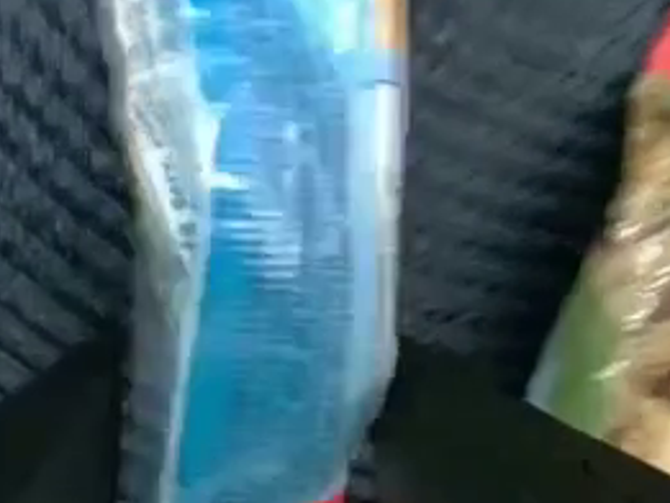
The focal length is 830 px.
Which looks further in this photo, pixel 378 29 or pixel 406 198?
pixel 406 198

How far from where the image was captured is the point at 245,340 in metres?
0.090

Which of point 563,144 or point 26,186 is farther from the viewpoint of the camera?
point 563,144

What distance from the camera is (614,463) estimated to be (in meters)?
0.076

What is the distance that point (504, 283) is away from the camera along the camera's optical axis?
127mm

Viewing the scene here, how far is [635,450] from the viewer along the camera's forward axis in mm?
111

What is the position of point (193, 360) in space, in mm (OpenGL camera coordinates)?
(-16, -12, -89)

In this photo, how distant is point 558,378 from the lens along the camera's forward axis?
0.115m

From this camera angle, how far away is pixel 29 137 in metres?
0.102

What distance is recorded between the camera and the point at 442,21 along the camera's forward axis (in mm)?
116

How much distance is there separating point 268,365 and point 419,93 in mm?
46

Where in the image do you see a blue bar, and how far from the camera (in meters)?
(263,201), 0.088 meters

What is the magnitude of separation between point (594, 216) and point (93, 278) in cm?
7.2

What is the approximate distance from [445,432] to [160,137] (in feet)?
0.136

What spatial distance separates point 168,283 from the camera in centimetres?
8.9

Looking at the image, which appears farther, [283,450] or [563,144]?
[563,144]

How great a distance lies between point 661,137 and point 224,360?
67 mm

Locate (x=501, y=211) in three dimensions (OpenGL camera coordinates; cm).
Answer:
(2.3, 0.6, -12.4)
